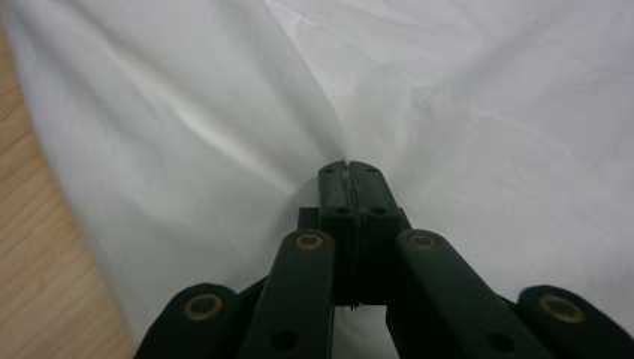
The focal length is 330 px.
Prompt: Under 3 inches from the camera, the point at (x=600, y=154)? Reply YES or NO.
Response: NO

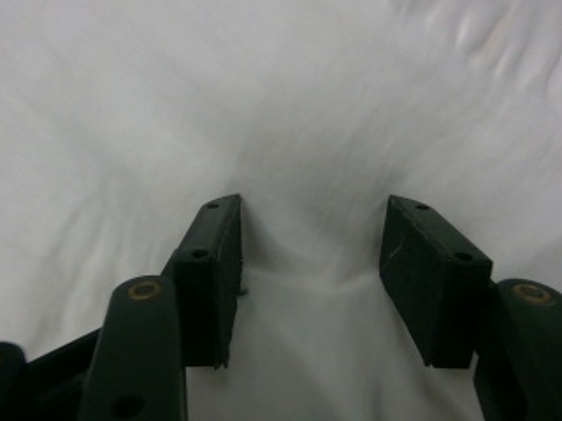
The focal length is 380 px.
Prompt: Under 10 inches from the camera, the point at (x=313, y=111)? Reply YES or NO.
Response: YES

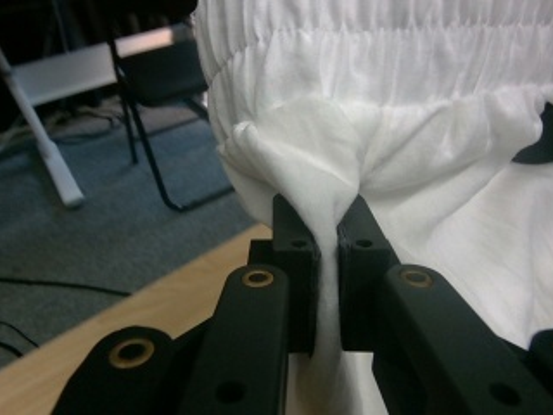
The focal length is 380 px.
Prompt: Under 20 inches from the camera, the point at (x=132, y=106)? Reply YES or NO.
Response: NO

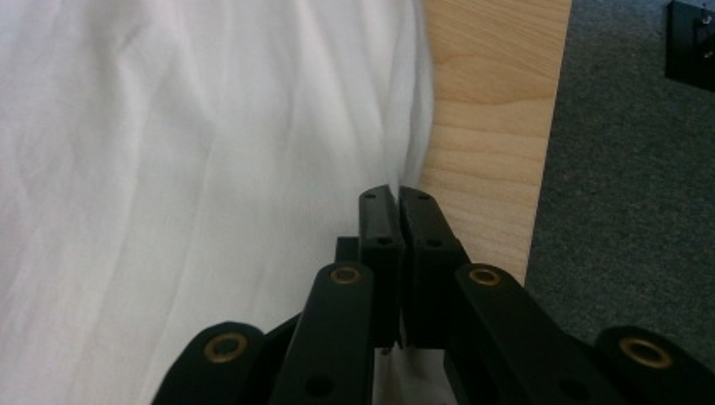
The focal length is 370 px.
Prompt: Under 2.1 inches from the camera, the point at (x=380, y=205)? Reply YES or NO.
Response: NO

